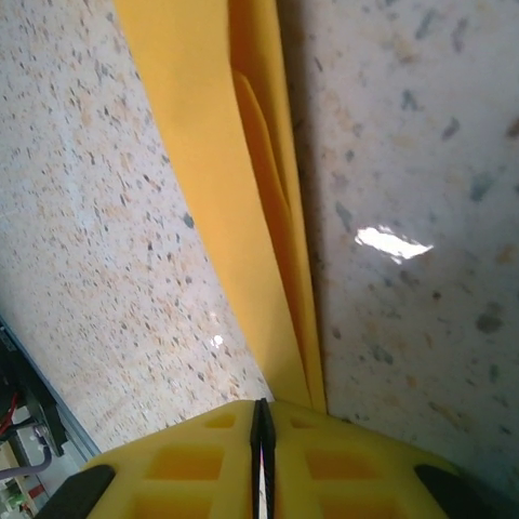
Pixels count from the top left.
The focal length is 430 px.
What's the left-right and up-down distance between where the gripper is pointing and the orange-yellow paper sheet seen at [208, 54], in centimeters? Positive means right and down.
-1, -7
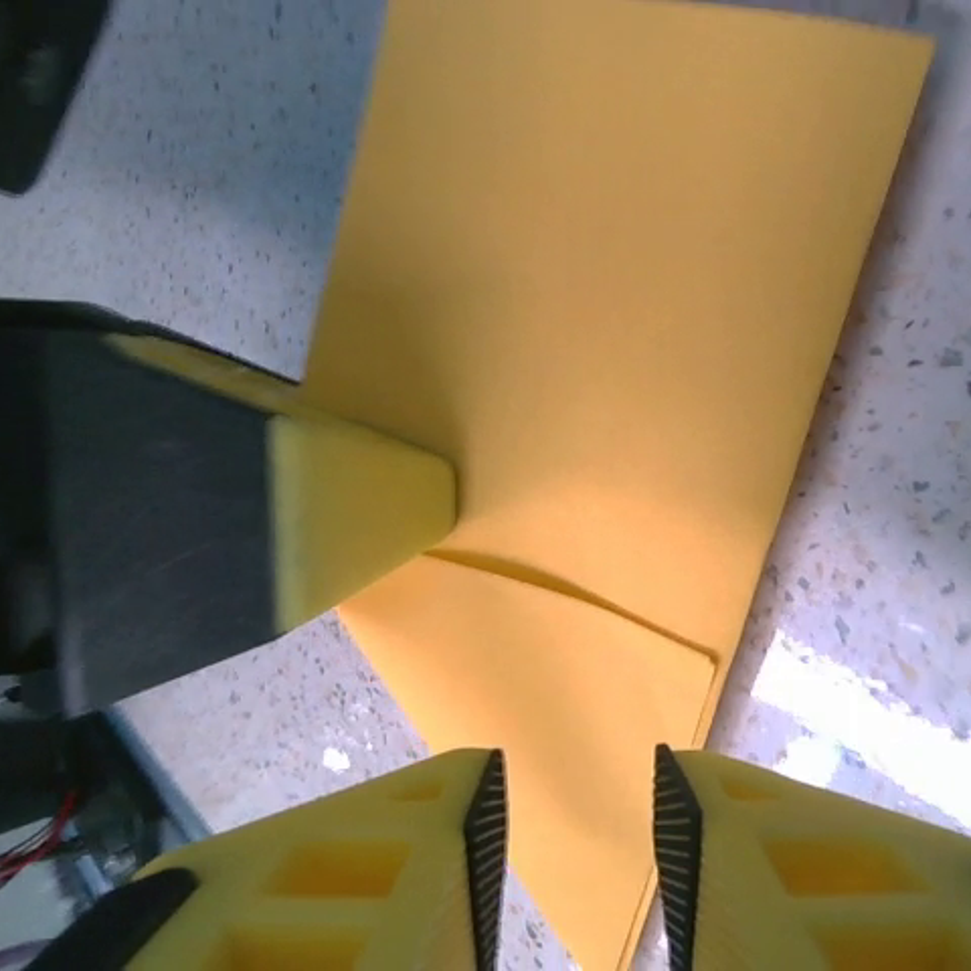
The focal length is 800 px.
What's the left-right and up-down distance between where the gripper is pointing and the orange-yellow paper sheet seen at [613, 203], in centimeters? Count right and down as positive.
1, -6
